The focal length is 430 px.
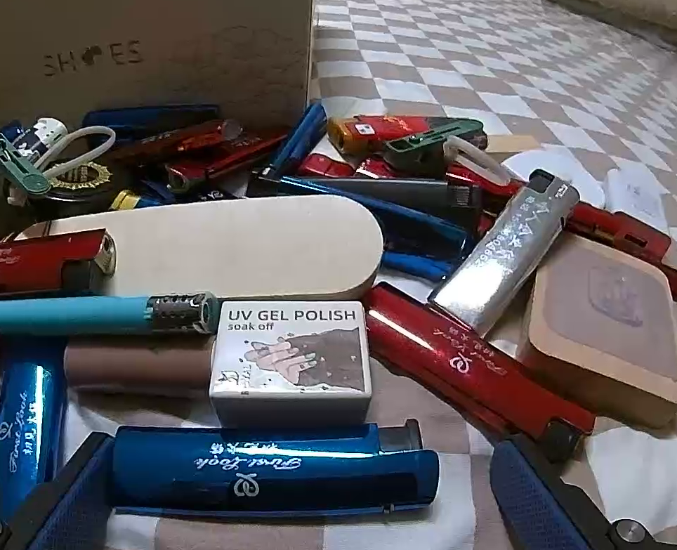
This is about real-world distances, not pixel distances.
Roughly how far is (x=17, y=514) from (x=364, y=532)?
0.257 feet

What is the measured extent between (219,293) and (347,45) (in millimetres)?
318

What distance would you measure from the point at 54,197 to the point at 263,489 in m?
0.129

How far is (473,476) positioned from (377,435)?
30 mm

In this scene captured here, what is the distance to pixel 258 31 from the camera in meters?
0.189

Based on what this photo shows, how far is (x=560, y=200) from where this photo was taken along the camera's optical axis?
0.492 feet

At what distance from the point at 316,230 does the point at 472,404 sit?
0.067 meters

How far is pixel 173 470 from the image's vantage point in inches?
3.46

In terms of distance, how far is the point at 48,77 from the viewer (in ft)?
0.623

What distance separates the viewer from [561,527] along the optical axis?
0.220 ft

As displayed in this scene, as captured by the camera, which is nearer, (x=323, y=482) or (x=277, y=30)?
(x=323, y=482)

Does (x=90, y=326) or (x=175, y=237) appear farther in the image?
(x=175, y=237)

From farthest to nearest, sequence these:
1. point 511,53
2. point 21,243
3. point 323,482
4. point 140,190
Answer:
point 511,53
point 140,190
point 21,243
point 323,482

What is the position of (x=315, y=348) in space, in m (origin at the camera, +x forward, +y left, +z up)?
(0.105, 0.006, -0.018)

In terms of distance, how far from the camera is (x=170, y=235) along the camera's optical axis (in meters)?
0.126

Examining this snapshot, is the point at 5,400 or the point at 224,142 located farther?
the point at 224,142

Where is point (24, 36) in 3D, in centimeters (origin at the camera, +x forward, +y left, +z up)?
(16.8, 17.1, 14.0)

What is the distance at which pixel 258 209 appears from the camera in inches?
5.16

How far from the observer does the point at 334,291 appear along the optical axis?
12.1 cm

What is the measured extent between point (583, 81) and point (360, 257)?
1.406 feet

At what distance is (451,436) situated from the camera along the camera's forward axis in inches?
4.31

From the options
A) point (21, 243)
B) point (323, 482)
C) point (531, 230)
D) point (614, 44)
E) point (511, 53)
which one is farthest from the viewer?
point (614, 44)

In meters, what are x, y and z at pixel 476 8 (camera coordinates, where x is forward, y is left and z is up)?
(0.577, -0.225, 0.430)
